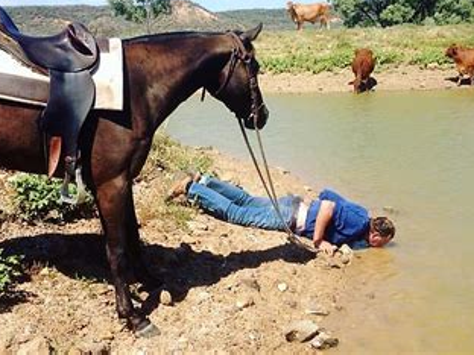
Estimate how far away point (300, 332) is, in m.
5.188
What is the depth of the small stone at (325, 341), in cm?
512.9
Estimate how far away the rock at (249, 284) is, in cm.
593.4
